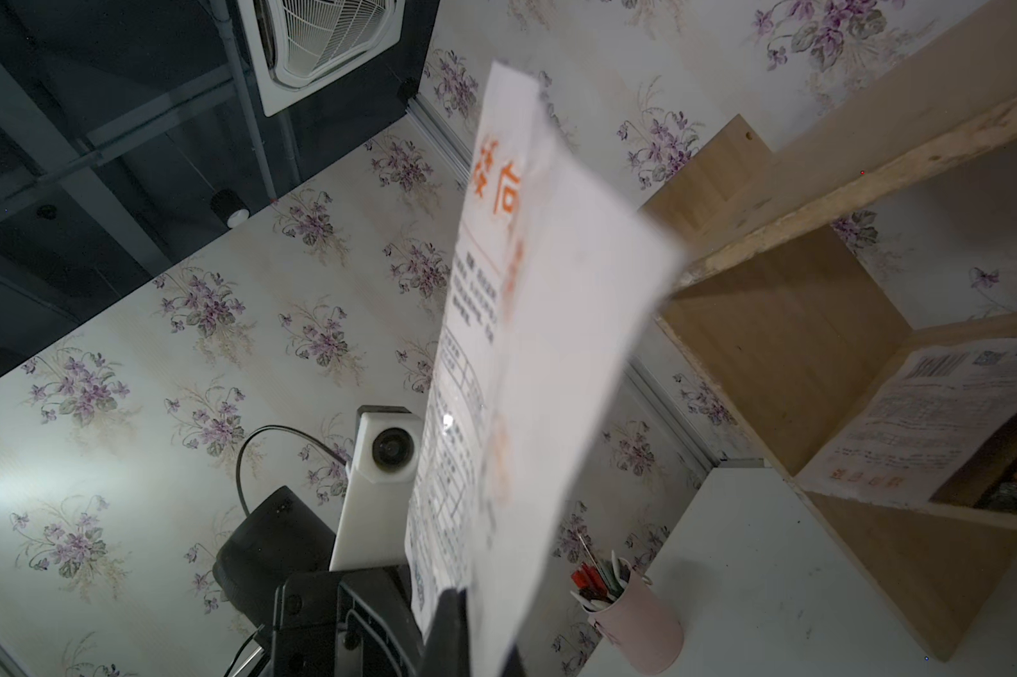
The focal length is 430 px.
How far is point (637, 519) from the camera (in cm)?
86.8
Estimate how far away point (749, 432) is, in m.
0.398
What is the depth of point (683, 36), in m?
0.514
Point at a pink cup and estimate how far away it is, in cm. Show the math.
Location: (638, 623)
Opposite edges: (617, 599), (674, 659)
Apparent size = √((674 − 617)² + (659 − 599)²) = 83 px
Real size ≈ 11.7 cm
Distance = focal length × real size ÷ apparent size = 430 × 11.7 ÷ 83 = 60.6 cm
